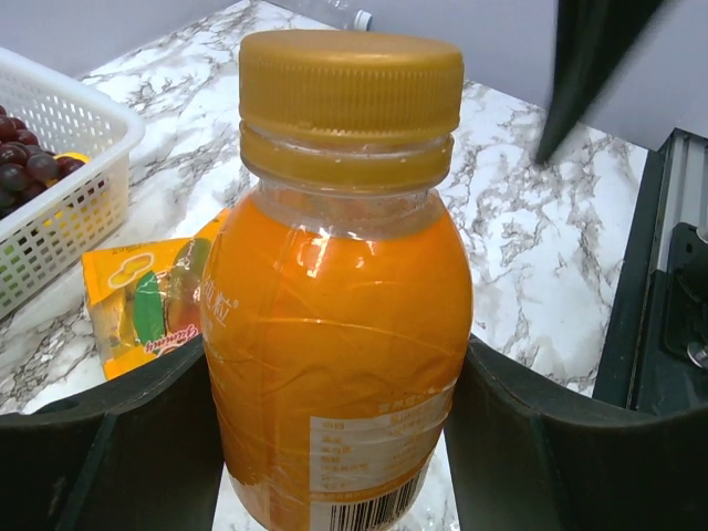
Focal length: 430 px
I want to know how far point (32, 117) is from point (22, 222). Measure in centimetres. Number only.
19.7
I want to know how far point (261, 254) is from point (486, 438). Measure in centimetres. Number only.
5.8
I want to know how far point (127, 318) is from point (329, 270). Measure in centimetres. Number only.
26.3
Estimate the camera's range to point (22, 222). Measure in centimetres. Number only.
28.8
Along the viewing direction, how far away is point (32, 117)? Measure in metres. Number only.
0.418
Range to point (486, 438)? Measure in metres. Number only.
0.088
